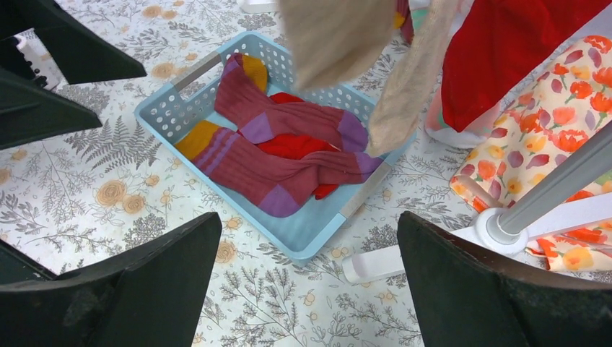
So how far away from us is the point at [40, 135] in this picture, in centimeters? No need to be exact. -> The point at [40, 135] sits about 22 cm away.
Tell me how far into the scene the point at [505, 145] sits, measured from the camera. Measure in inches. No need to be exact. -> It's about 17 in away.
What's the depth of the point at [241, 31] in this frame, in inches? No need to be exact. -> Close to 23 in.
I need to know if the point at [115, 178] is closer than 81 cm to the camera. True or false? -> True.
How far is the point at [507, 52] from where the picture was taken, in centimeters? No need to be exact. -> It's 24 cm away.
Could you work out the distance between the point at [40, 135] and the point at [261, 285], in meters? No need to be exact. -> Straight line: 0.25 m.
